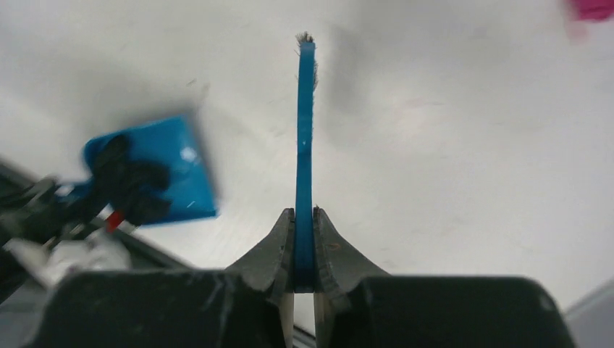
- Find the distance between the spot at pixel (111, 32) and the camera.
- The distance between the lens and the spot at pixel (111, 32) is 32 centimetres.
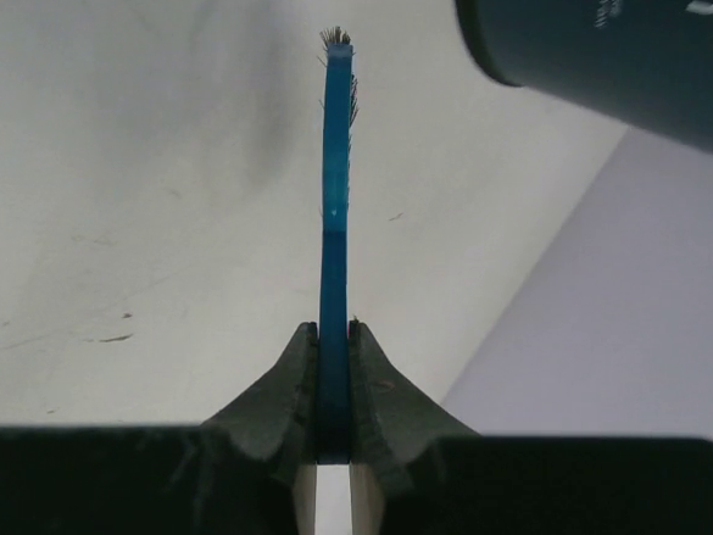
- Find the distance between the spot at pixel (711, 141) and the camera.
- The distance between the lens and the spot at pixel (711, 141) is 28 centimetres.
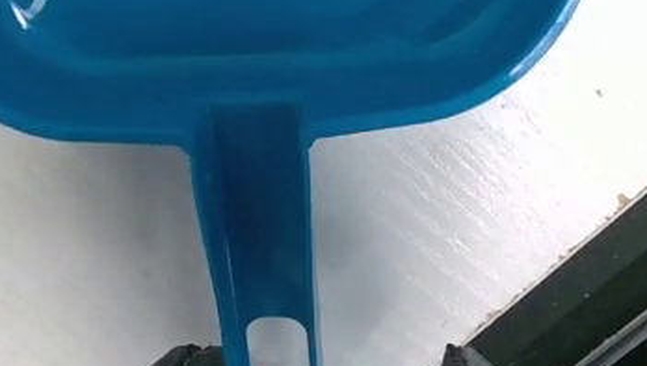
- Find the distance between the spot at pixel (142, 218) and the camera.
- The distance between the lens and the spot at pixel (142, 218) is 17 centimetres.
